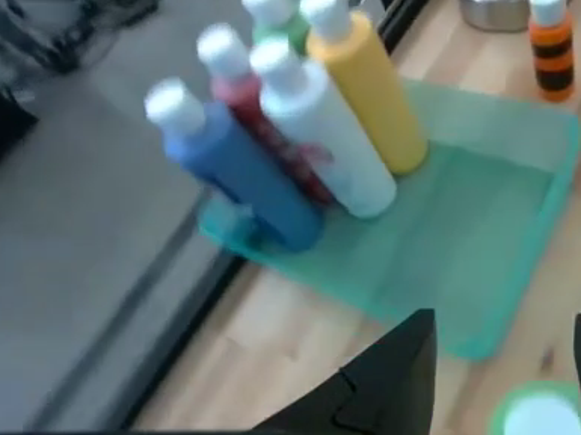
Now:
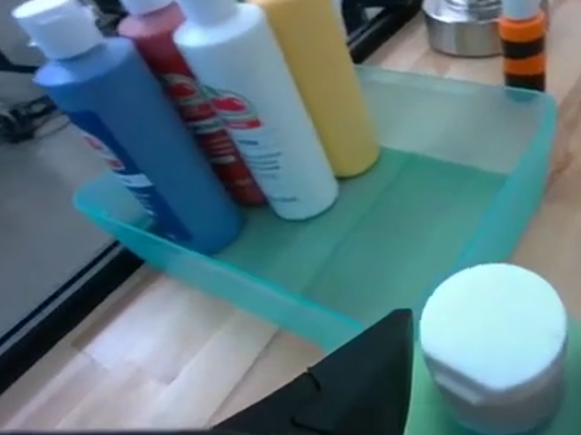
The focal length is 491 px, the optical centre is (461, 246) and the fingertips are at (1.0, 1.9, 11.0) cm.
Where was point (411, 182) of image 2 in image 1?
[457, 176]
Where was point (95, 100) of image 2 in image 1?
[210, 162]
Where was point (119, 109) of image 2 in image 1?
[227, 164]
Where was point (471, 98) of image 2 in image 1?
[505, 105]
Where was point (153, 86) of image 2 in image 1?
[246, 139]
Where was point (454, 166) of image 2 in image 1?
[494, 160]
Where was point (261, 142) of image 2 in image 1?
[336, 171]
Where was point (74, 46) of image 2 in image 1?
[192, 127]
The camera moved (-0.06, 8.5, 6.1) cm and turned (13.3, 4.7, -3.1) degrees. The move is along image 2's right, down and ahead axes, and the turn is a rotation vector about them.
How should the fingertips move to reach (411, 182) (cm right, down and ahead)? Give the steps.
Same point in image 1: (457, 176)
Lens distortion: small
With the camera's turn undone = (457, 176) rotated by (-13.3, -4.7, 3.1) degrees = (417, 289)
Parallax in y = 289 - 182 = 107 px
Pixels from centre = 289 - 246 = 43 px
Depth = (focal length * move down - pixels from centre * move ahead) / parallax = (491 * 8.5 - 43 * 6.1) / 107 = (4173.5 - 262.3) / 107 = 3911.2 / 107 = 36.6 cm
Right of the camera = (x - centre x) * depth / focal length = (411 - 461) * 36.6 / 491 = -3.7 cm
Down from the camera = (y - centre y) * depth / focal length = (182 - 246) * 36.6 / 491 = -4.8 cm
Offset = (right, down, depth) - fingertips = (-3.7, -4.8, 36.6) - (1.0, 1.9, 11.0) = (-4.7, -6.7, 25.6) cm
Would the fingertips close on that exact spot? no
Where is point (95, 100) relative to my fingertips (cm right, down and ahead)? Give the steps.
Same point in image 1: (210, 162)
Lens distortion: small
With the camera's turn undone = (210, 162) rotated by (-13.3, -4.7, 3.1) degrees = (163, 261)
Parallax in y = 261 - 100 = 161 px
Pixels from centre = 261 - 246 = 15 px
Depth = (focal length * move down - pixels from centre * move ahead) / parallax = (491 * 8.5 - 15 * 6.1) / 161 = (4173.5 - 91.5) / 161 = 4082 / 161 = 25.4 cm
Right of the camera: about -19.2 cm
Down from the camera: about -7.6 cm
Offset = (right, down, depth) - fingertips = (-19.2, -7.6, 25.4) - (1.0, 1.9, 11.0) = (-20.2, -9.5, 14.4) cm
Would the fingertips close on that exact spot? no
